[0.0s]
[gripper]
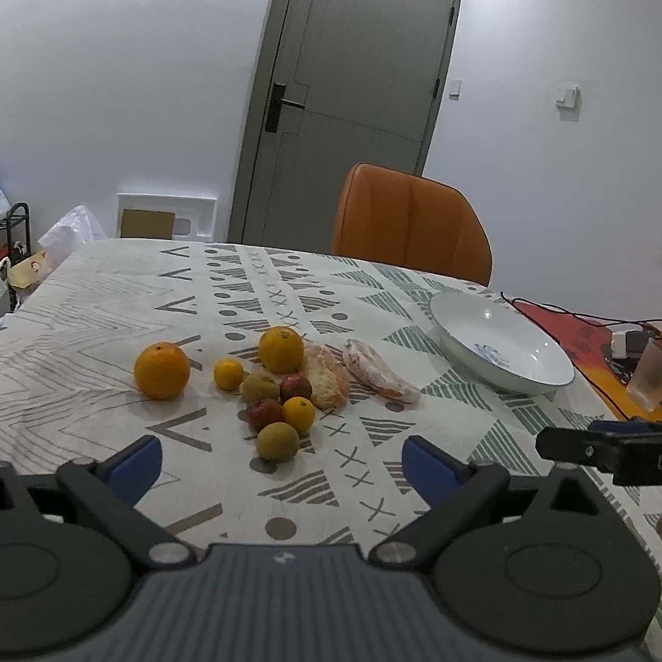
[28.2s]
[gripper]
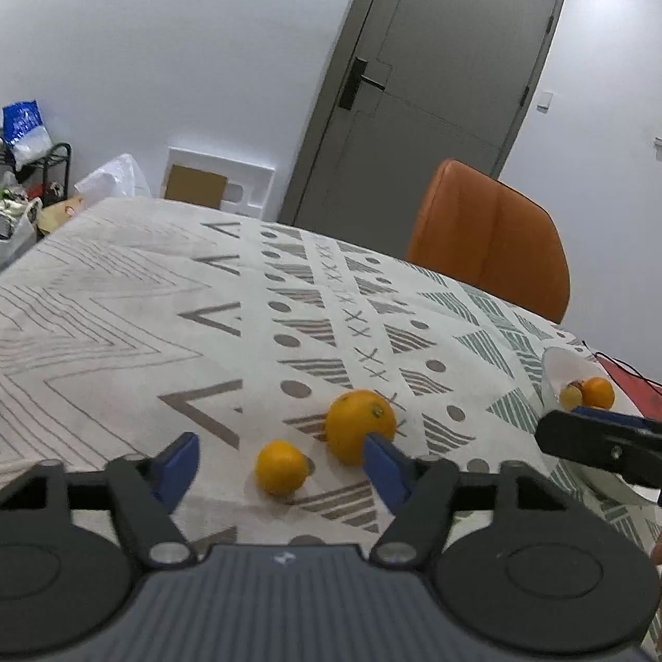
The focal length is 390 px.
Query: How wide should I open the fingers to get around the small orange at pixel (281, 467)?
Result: Looks like 2.5 centimeters.
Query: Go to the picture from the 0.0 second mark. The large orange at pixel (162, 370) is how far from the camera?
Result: Roughly 26.3 centimeters from the viewpoint.
